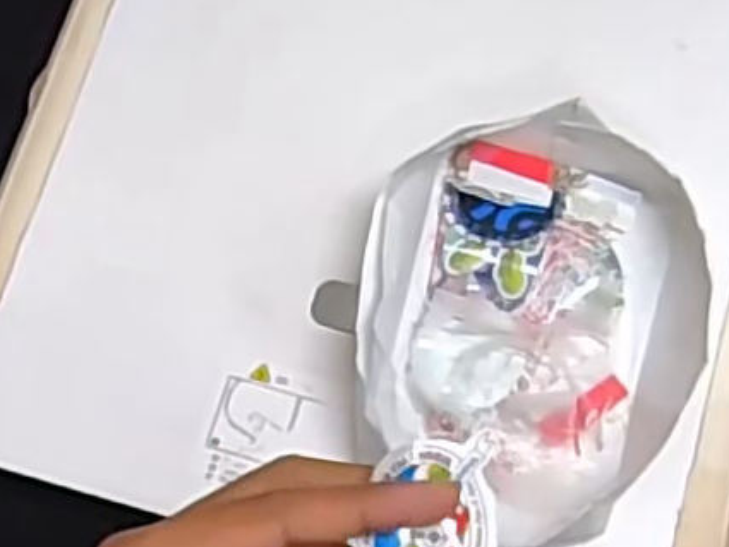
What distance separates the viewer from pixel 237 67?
59.6 centimetres

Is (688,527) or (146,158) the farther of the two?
(146,158)

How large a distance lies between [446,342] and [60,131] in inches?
9.10

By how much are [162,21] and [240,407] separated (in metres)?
0.208

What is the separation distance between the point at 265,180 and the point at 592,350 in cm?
18.4

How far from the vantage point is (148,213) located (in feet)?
1.907

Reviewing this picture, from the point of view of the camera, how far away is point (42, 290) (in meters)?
0.577

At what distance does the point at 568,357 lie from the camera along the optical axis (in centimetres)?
54.6

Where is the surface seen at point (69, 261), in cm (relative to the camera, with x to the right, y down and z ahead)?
(-14.8, -0.6, 57.9)

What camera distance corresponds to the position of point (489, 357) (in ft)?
1.791

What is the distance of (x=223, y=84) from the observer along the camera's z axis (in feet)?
1.949

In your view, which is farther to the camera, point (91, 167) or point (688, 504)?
point (91, 167)

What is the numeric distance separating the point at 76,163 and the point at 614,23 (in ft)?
0.949

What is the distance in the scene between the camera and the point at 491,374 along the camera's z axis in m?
0.544

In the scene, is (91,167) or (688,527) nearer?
(688,527)

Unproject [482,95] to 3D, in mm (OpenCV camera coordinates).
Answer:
(61, -92, 592)

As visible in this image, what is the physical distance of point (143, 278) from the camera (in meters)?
0.575

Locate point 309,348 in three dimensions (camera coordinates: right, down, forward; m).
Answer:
(-0.027, 0.037, 0.564)

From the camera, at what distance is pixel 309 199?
1.901 ft

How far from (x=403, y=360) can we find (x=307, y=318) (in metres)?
0.056

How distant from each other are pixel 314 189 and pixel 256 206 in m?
0.031
